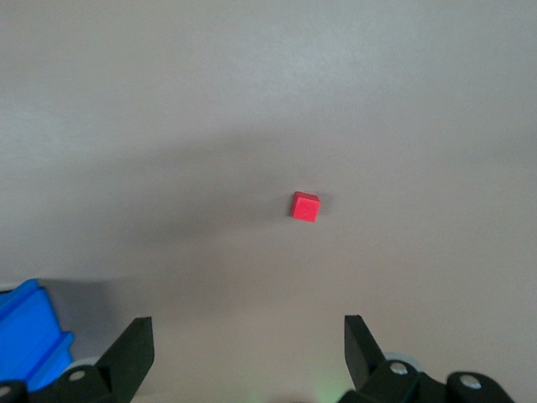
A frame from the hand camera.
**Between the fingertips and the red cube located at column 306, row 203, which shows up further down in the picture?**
the fingertips

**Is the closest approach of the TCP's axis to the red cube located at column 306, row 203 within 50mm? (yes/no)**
no

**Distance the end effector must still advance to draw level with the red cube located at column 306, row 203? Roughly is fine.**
13in

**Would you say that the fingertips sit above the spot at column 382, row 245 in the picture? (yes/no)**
no

